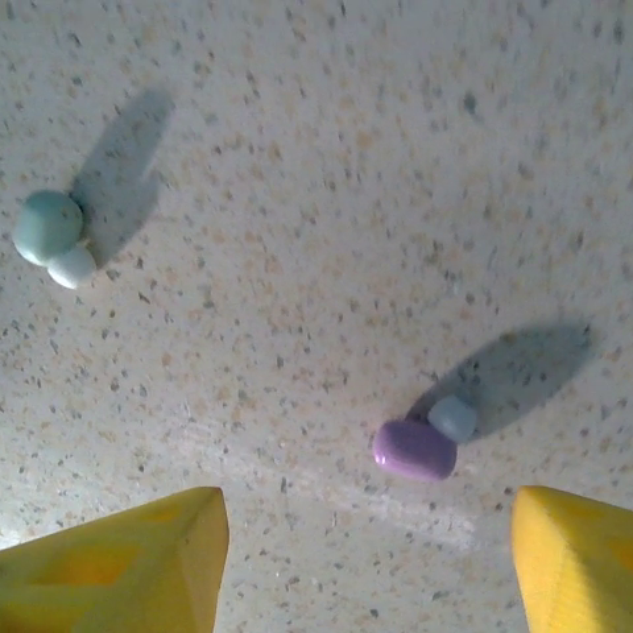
With the blue-green earbud at (49, 231) as the reference, is the purple earbud at (414, 449) to its left or right in the image?

right

Tell me whether the purple earbud at (414, 449) needs to go down or up in the image to reach the blue-green earbud at (49, 231).

up

